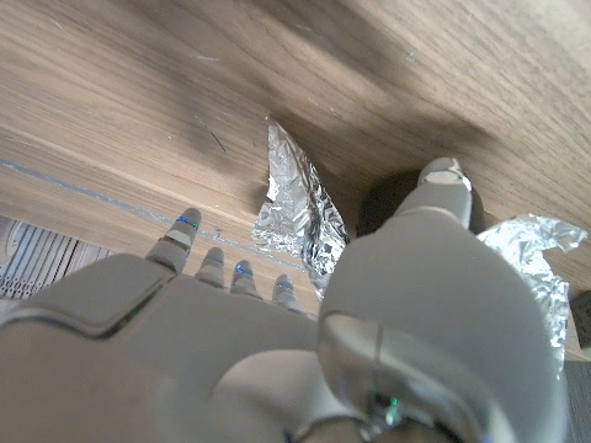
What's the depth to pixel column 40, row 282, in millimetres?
481 millimetres

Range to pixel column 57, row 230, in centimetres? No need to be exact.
49 centimetres

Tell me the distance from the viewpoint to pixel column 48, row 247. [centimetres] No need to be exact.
50 centimetres

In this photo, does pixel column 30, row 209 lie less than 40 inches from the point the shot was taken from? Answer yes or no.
yes

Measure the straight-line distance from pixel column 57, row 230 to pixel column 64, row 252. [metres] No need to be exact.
0.05 metres

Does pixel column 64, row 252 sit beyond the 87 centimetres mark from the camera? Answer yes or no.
no

